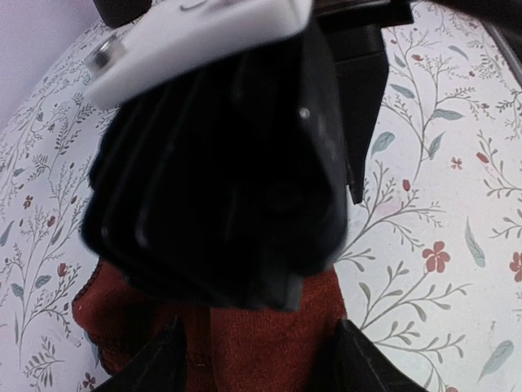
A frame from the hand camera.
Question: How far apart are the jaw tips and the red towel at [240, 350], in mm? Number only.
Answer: 11

